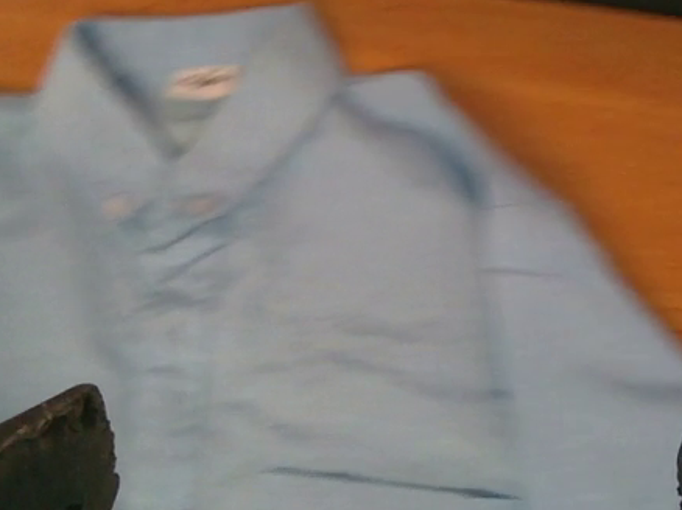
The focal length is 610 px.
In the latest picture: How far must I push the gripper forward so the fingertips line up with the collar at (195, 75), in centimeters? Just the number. 25.0
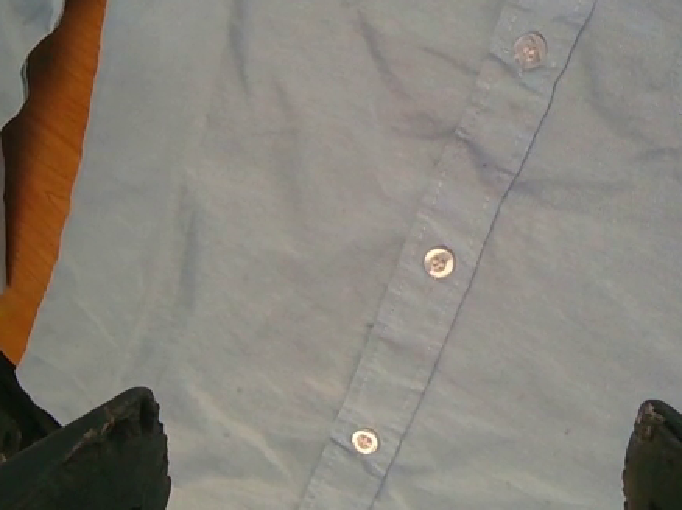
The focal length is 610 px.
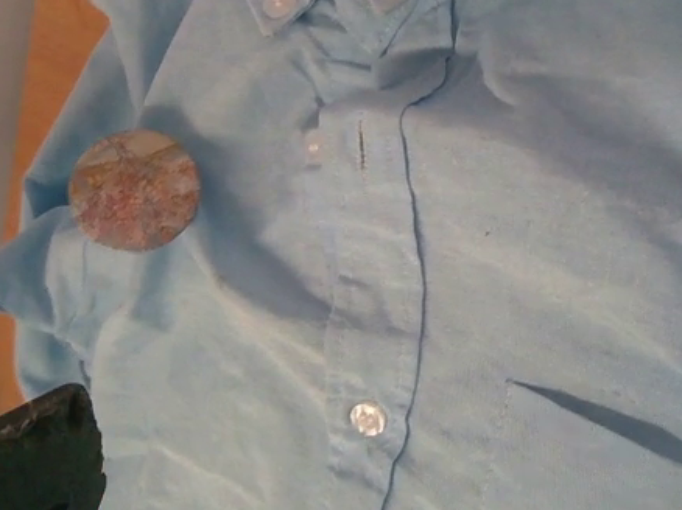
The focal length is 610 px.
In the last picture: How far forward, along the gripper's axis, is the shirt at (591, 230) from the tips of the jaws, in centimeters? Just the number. 5.7
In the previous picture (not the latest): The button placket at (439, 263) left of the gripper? No
